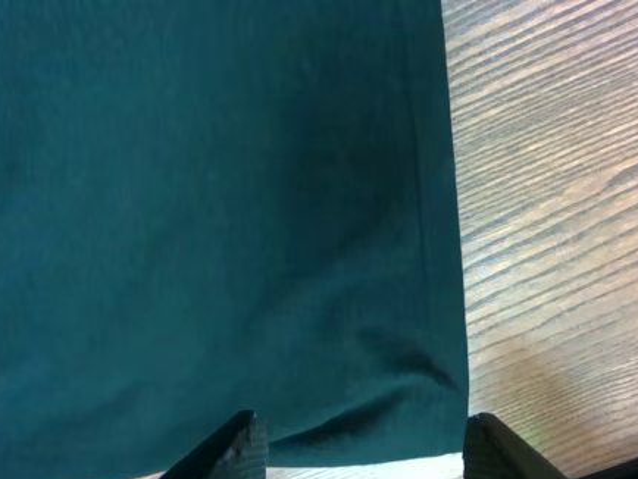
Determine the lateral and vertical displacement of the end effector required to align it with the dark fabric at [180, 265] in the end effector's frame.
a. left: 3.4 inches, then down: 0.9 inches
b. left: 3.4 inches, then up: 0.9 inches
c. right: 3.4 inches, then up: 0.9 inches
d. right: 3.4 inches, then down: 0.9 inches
a.
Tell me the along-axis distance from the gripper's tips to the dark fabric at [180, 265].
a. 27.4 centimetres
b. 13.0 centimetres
b.
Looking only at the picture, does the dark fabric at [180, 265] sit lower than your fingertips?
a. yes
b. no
b.
